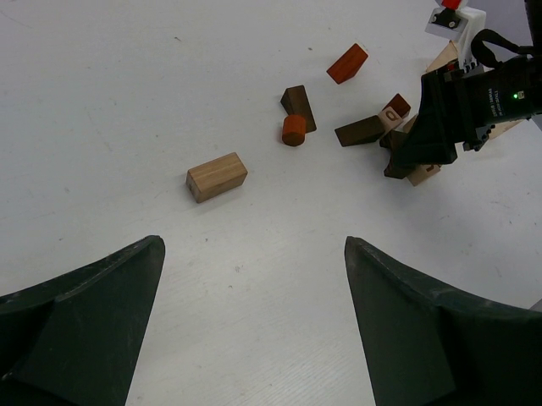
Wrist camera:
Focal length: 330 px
Is the tan block at (216, 176) more than 20 millimetres wide, edge to edge?
A: No
B: Yes
B
Would the reddish cylinder make it through a 40 millimetres-wide passage?
A: Yes
B: No
A
how far away is the dark brown block at (298, 108) from the camera in this shot
A: 241 millimetres
B: 447 millimetres
B
Would you mind estimating how wide the red wedge is?
A: 23 millimetres
B: 35 millimetres
C: 15 millimetres
B
Which one is deeper in the image, the red wedge or the reddish cylinder?
A: the reddish cylinder
B: the red wedge
B
What is the real-world size of the tan block at (216, 176) at its longest?
A: 106 millimetres
B: 64 millimetres
C: 39 millimetres
B
